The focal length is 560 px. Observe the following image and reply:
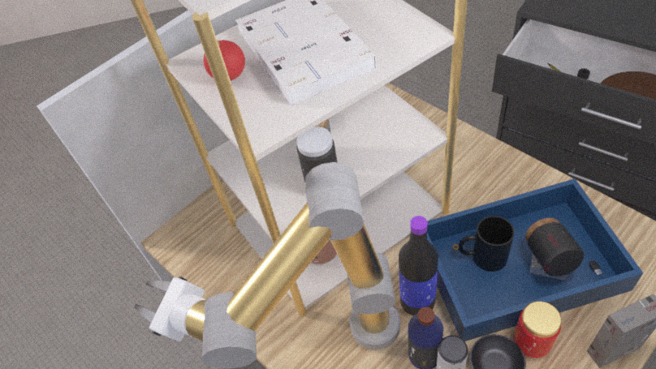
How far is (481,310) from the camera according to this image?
3.937 feet

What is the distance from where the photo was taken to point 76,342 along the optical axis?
2.230 metres

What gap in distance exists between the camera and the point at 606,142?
197.8cm

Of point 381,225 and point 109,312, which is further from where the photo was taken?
point 109,312

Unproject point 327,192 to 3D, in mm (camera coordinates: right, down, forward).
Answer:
(0, 12, 812)

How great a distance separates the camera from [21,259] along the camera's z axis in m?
2.521

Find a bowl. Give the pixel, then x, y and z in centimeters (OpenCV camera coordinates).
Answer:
(498, 360), at (34.1, 35.2, 112.9)

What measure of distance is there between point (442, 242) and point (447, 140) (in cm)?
27.1

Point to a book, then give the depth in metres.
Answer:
[305, 46], 0.954 metres

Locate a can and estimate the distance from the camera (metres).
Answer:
[451,361], 1.010 metres

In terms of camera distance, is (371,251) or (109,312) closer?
(371,251)

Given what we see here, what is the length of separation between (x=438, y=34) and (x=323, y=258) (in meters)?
0.563

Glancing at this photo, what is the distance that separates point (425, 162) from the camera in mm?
1473

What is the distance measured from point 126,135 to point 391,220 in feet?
2.092

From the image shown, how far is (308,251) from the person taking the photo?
0.828 m

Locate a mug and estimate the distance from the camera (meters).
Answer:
(487,251), 1.197 meters

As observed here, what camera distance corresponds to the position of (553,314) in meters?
1.064

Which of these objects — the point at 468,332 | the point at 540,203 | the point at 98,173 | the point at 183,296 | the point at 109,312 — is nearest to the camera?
the point at 183,296

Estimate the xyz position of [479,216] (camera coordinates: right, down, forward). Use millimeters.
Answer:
(347, 74, 1292)

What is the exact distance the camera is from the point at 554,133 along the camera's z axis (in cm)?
208.6

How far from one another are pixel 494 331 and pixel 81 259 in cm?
194.6
